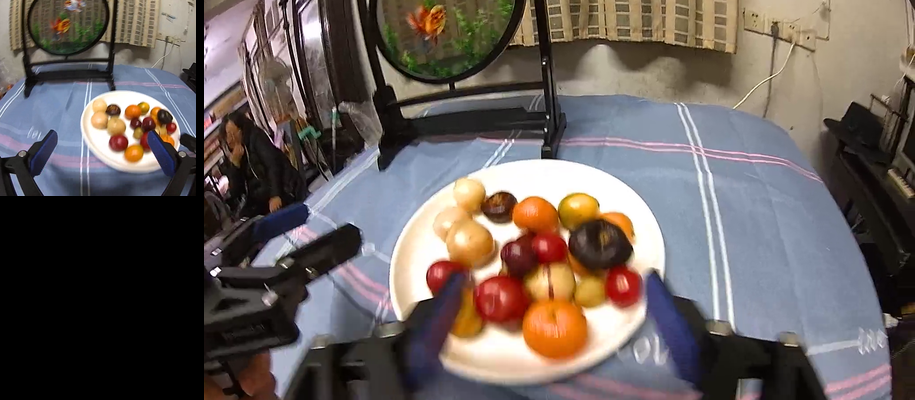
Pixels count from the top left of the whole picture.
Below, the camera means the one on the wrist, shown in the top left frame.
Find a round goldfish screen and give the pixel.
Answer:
(67,18)

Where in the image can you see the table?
[47,99]

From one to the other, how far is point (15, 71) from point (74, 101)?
1.198 m

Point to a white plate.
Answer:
(100, 143)

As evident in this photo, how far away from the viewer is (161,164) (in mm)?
71

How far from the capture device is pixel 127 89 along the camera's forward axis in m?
0.416

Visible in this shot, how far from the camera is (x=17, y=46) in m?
0.854

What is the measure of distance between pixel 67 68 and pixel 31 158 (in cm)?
52.8

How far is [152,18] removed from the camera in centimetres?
69.5

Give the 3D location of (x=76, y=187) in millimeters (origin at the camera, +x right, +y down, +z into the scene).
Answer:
(-42, 162, 152)

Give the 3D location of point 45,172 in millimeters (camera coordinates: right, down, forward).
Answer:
(-105, 144, 165)

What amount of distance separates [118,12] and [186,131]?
93.2cm

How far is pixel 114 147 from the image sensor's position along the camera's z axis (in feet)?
0.651

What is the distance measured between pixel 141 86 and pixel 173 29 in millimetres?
1001

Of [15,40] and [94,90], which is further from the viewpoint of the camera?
[15,40]

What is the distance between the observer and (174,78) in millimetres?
519

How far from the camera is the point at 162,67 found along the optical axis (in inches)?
41.21

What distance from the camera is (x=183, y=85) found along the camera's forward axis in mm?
458

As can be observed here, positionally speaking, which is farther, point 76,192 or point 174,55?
point 174,55

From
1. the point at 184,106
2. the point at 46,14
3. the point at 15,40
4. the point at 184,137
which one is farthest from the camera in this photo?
the point at 15,40
